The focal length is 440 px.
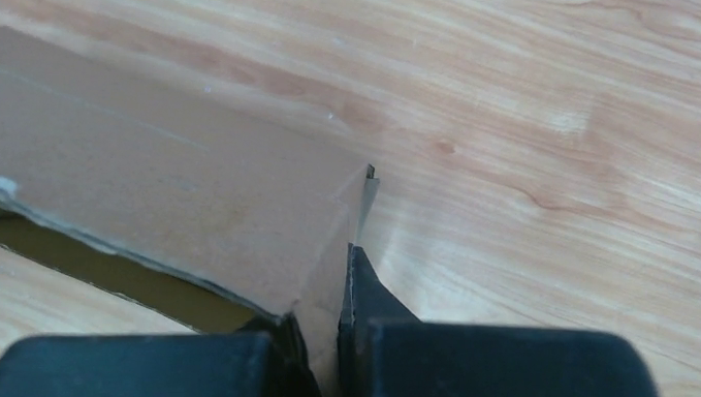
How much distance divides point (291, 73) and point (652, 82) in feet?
0.63

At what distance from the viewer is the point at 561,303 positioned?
23.6 cm

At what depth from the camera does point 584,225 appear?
0.24m

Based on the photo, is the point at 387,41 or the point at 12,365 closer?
the point at 12,365

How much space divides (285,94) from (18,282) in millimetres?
183

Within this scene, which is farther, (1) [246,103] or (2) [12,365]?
(1) [246,103]

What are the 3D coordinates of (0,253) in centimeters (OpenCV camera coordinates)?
(-19.8, 3.1, 24.1)

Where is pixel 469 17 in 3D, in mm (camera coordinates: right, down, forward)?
(63, -97, 239)

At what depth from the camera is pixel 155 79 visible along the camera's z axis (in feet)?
0.79

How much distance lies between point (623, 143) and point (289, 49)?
0.604 feet

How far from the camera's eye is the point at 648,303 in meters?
0.24

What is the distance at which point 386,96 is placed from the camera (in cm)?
23.9

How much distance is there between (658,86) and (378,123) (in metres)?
0.15

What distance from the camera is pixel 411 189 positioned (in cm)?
23.8

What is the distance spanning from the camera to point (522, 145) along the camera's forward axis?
0.779 feet

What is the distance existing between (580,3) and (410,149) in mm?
118

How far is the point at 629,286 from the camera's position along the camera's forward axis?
0.774 feet

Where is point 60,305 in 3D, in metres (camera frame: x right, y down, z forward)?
(-0.162, 0.060, 0.240)

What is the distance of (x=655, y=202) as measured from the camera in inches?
9.30

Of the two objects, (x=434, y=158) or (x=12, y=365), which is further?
(x=434, y=158)

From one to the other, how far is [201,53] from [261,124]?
0.06m
